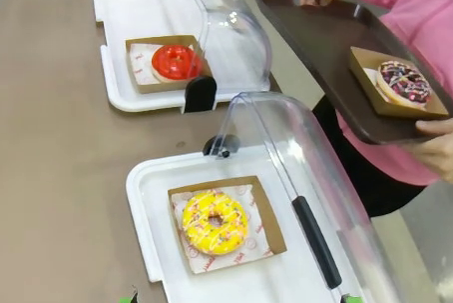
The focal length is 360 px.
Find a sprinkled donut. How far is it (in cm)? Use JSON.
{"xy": [401, 82], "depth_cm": 44.4}
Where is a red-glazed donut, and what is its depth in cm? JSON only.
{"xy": [175, 62], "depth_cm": 62.9}
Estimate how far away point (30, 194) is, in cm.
48.3
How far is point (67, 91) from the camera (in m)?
0.585
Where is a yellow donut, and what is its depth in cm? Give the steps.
Location: (219, 237)
Endpoints: (183, 222), (246, 222)
Size in pixels = 246 − 183 = 63 px
Physical size ≈ 9.0 cm
Depth = focal length × physical size ÷ size in pixels = 360 × 9.0 ÷ 63 = 51.4 cm
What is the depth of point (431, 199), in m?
2.005
